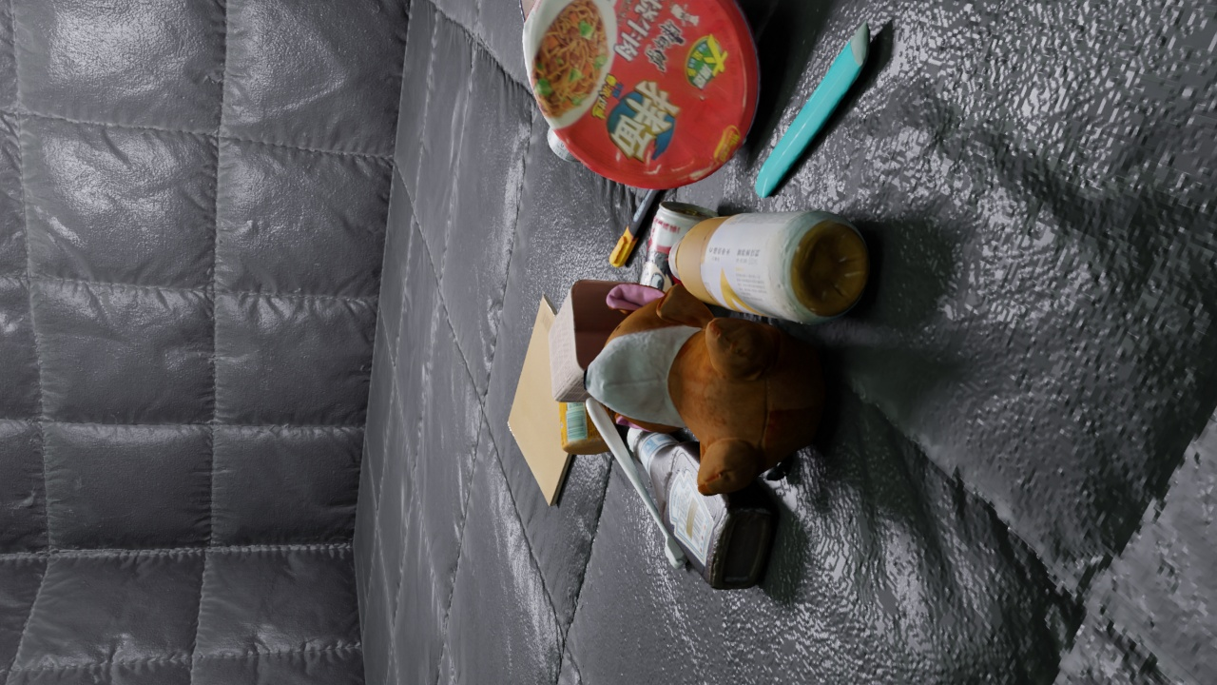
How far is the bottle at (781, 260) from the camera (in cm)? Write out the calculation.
Opposite edges: (669, 264), (870, 264)
Real span across the line of sight: about 13.6 cm
Span in the image = 870 - 669 = 201 px
Focal length: about 870 px
Distance from the camera = focal length * real span / span in the image = 870 * 13.6 / 201 = 58.9 cm
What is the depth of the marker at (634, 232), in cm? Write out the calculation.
Opposite edges: (659, 190), (613, 267)
Real span across the line of sight: about 8.7 cm
Span in the image = sqrt((659 - 613)^2 + (267 - 190)^2) = 90 px
Distance from the camera = focal length * real span / span in the image = 870 * 8.7 / 90 = 84.1 cm
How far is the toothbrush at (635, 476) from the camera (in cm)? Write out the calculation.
Opposite edges: (590, 398), (683, 567)
Real span across the line of sight: about 17.1 cm
Span in the image = sqrt((683 - 590)^2 + (567 - 398)^2) = 193 px
Distance from the camera = focal length * real span / span in the image = 870 * 17.1 / 193 = 77.1 cm
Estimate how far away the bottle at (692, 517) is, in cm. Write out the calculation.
Opposite edges: (638, 429), (737, 589)
Real span across the line of sight: about 14.9 cm
Span in the image = sqrt((737 - 638)^2 + (589 - 429)^2) = 188 px
Distance from the camera = focal length * real span / span in the image = 870 * 14.9 / 188 = 69.0 cm
